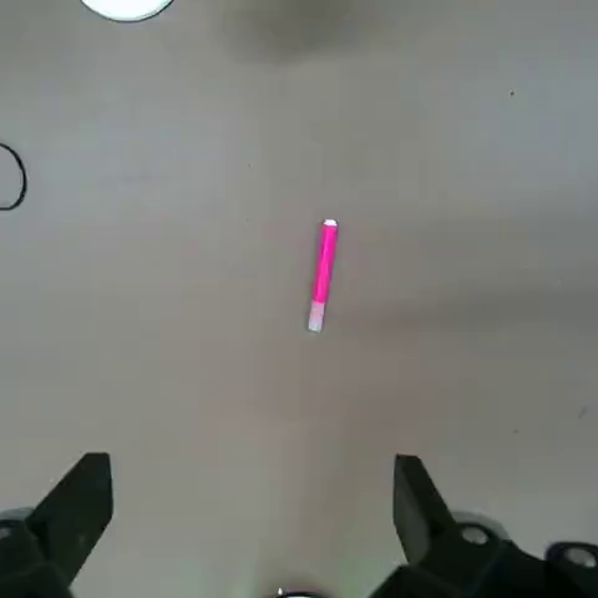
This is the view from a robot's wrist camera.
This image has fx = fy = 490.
[INFO] tool tip to the pink marker at (327, 249) (cm): 42
